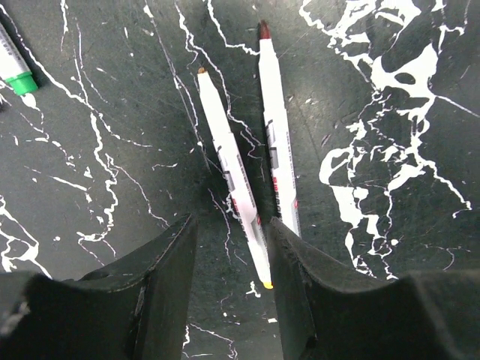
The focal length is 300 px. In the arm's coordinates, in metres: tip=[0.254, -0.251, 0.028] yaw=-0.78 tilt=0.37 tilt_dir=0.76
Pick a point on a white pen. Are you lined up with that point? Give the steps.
White pen: pixel (223, 139)
Going straight down, the gripper lands at: (231, 205)
Gap right in the picture ≈ -0.003 m
Gap up in the picture ≈ 0.041 m
Picture right, in the arm's axes = (cos(yaw), sin(yaw)) = (cos(-0.78), sin(-0.78)) = (0.711, -0.703)
Picture up, in the arm's axes = (-sin(yaw), cos(yaw)) = (0.703, 0.711)
Move = gap right × picture right + gap up × picture up = -0.003 × (0.711, -0.703) + 0.041 × (0.703, 0.711) = (0.027, 0.031) m
New position = tip + move = (0.254, -0.251) + (0.027, 0.031) = (0.281, -0.220) m
Distance to move = √(0.027² + 0.031²) = 0.041 m
Lined up (within 0.02 m)? 0.041 ≥ 0.02, so no
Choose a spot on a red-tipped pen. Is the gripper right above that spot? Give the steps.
Red-tipped pen: pixel (264, 28)
Going straight down, the gripper lands at: (231, 205)
Gap right in the picture ≈ 0.013 m
Gap up in the picture ≈ 0.086 m
Picture right, in the arm's axes = (cos(yaw), sin(yaw)) = (cos(-0.78), sin(-0.78)) = (0.711, -0.703)
Picture up, in the arm's axes = (-sin(yaw), cos(yaw)) = (0.703, 0.711)
Move = gap right × picture right + gap up × picture up = 0.013 × (0.711, -0.703) + 0.086 × (0.703, 0.711) = (0.070, 0.052) m
New position = tip + move = (0.254, -0.251) + (0.070, 0.052) = (0.324, -0.199) m
Distance to move = √(0.070² + 0.052²) = 0.087 m
Lined up (within 0.02 m)? 0.087 ≥ 0.02, so no
